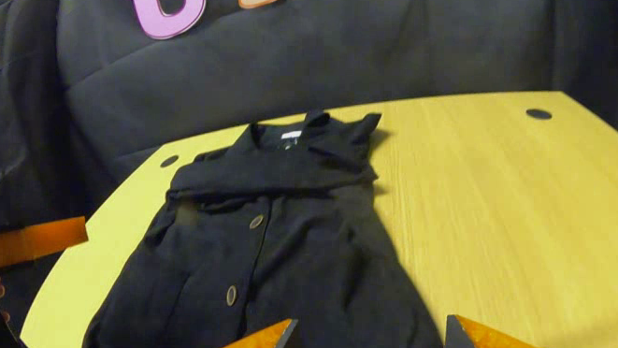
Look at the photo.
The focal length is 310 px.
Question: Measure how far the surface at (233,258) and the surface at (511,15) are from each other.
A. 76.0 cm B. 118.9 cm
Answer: A

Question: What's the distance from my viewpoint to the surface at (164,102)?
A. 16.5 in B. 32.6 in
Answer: B

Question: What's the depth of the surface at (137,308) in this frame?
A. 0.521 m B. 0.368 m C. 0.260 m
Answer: C

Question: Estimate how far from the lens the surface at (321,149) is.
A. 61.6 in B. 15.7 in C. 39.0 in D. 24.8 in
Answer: B

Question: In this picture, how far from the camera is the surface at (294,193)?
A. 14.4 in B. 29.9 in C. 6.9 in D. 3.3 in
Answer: A

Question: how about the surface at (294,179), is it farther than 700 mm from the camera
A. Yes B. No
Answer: B

